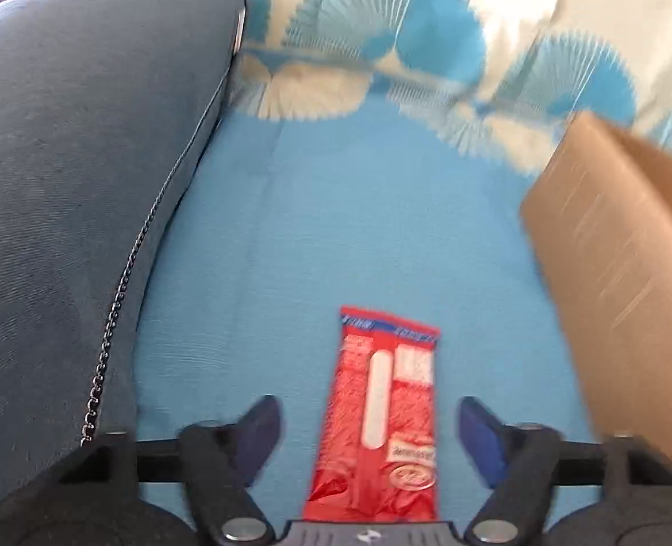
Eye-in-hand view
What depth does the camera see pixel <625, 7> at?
0.49 m

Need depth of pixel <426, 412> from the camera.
0.23 m

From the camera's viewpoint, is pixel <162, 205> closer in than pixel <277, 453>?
nope

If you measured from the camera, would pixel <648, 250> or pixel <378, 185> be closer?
pixel <648, 250>

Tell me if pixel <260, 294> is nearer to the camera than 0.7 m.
yep

